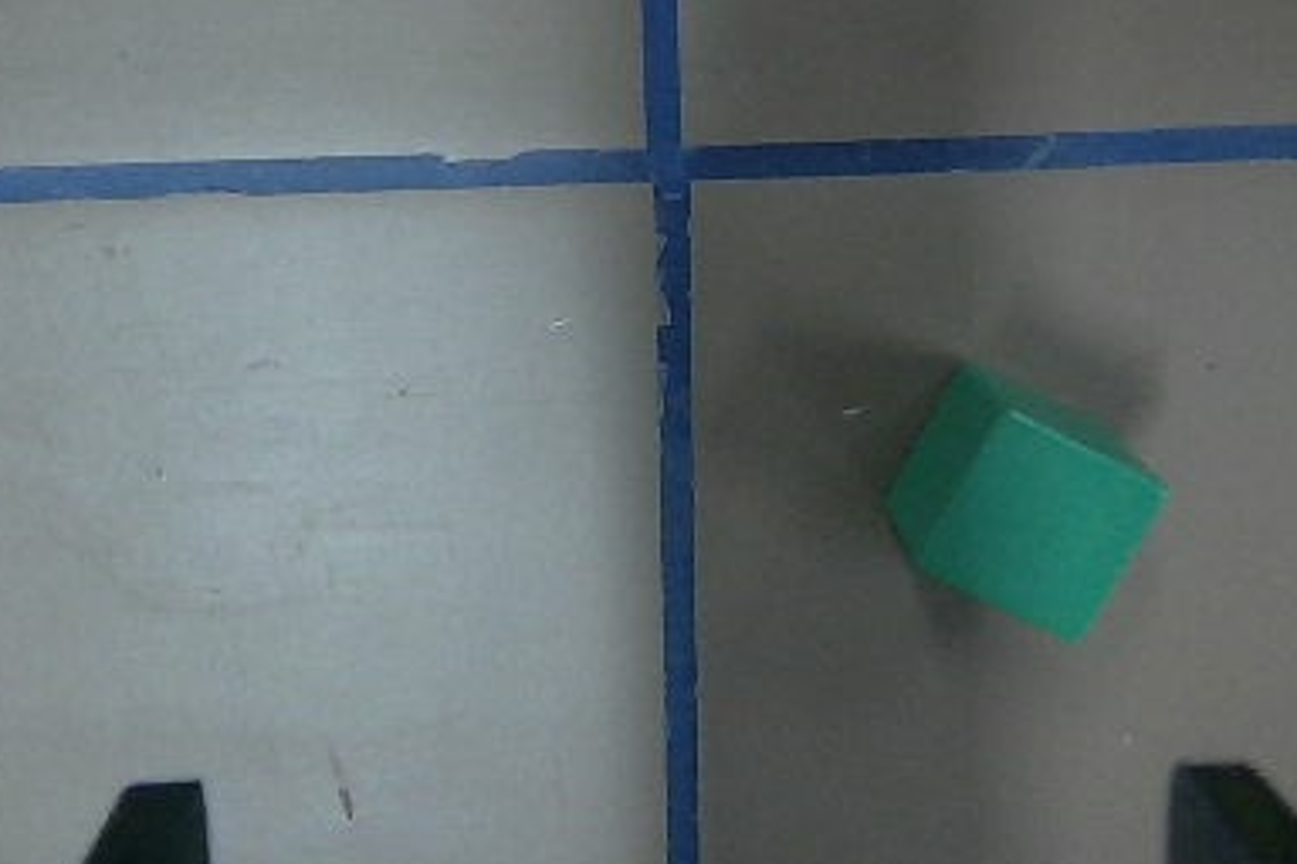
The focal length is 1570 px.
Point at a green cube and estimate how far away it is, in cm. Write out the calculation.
Pixel: (1024, 506)
Edges: (916, 449), (1134, 558)
Apparent size = √((1134 − 916)² + (558 − 449)²) = 244 px
Actual size ≈ 6.3 cm
Distance = focal length × actual size ÷ apparent size = 1570 × 6.3 ÷ 244 = 40.5 cm
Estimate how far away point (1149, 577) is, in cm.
46.3
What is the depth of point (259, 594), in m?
0.47
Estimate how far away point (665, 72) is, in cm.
43.6
